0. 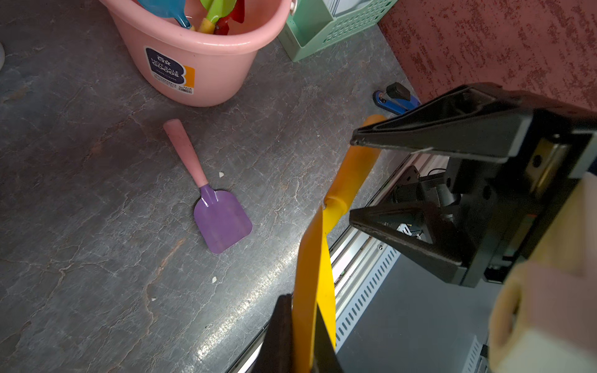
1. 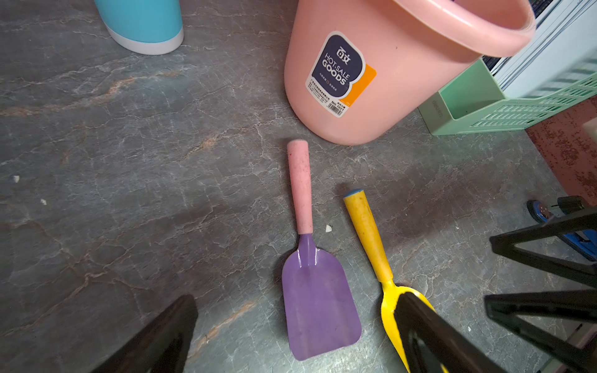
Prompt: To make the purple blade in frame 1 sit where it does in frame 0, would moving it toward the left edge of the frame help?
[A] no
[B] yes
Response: [B] yes

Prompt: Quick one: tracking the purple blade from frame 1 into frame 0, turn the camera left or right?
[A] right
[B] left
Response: [B] left

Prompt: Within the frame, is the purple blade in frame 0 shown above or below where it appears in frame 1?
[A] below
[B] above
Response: [B] above

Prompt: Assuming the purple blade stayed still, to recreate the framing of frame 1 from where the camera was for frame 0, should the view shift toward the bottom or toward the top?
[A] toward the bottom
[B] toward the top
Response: [B] toward the top

